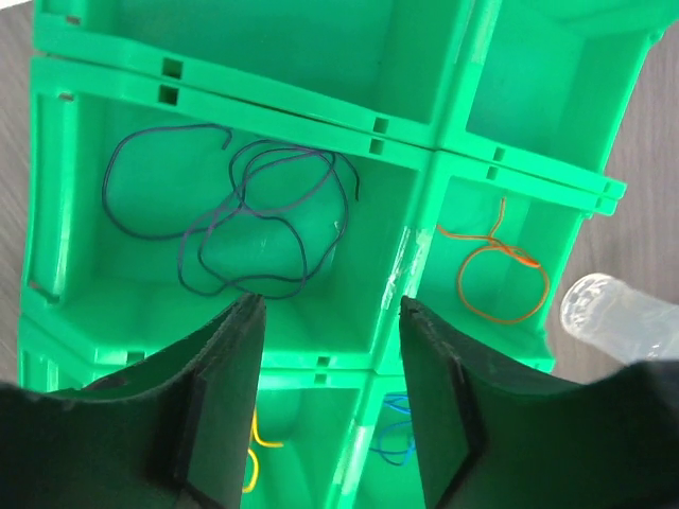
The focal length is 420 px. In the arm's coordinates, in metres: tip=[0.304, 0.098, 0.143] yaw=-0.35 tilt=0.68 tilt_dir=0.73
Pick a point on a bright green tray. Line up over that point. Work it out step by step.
Bright green tray: pixel (424, 159)
Going straight down, the gripper lands at: (261, 232)
Offset right in the picture ~ 0.064 m
Offset up in the picture ~ 0.048 m
Picture right, in the arm's axes = (cos(yaw), sin(yaw)) = (cos(-0.35), sin(-0.35)) = (0.939, -0.343)
Picture up, in the arm's axes = (-sin(yaw), cos(yaw)) = (0.343, 0.939)
Move = offset right * picture right + offset up * picture up = 0.064 * (0.939, -0.343) + 0.048 * (0.343, 0.939) = (0.077, 0.023) m
Target = tip + move = (0.304, 0.098) + (0.077, 0.023) = (0.381, 0.121) m
Distance to move = sqrt(0.077**2 + 0.023**2) = 0.080 m
Lined up to begin with (within 0.02 m)? 0.080 >= 0.02, so no
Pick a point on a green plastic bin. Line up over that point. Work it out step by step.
Green plastic bin: pixel (266, 101)
Going straight down, the gripper lands at: (261, 232)
Offset right in the picture ~ -0.009 m
Offset up in the picture ~ 0.072 m
Picture right, in the arm's axes = (cos(yaw), sin(yaw)) = (cos(-0.35), sin(-0.35)) = (0.939, -0.343)
Picture up, in the arm's axes = (-sin(yaw), cos(yaw)) = (0.343, 0.939)
Move = offset right * picture right + offset up * picture up = -0.009 * (0.939, -0.343) + 0.072 * (0.343, 0.939) = (0.016, 0.071) m
Target = tip + move = (0.304, 0.098) + (0.016, 0.071) = (0.320, 0.169) m
Distance to move = sqrt(0.016**2 + 0.071**2) = 0.073 m
Lined up to begin with (within 0.02 m)? 0.073 >= 0.02, so no
